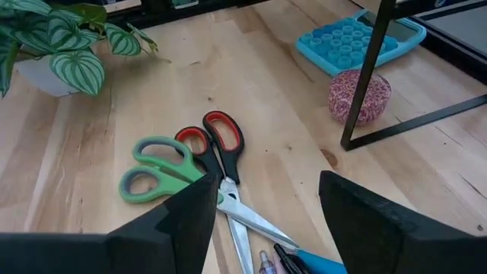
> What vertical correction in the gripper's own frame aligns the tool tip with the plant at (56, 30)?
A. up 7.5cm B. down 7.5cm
A. up 7.5cm
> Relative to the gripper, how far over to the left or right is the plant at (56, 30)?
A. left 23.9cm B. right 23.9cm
A. left 23.9cm
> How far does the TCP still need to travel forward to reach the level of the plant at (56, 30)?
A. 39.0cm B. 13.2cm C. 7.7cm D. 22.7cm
D. 22.7cm
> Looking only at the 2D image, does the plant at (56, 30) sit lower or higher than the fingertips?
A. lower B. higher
B. higher
